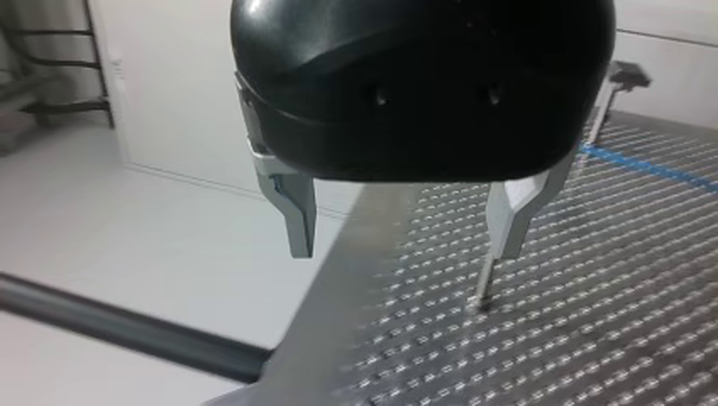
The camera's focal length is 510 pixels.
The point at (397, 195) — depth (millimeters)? around 534 millimeters
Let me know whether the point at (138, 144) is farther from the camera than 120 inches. no
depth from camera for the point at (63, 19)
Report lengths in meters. around 1.75 meters
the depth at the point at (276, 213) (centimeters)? around 165 centimeters
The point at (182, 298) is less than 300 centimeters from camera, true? yes
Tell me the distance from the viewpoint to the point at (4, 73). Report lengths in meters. around 1.77 meters
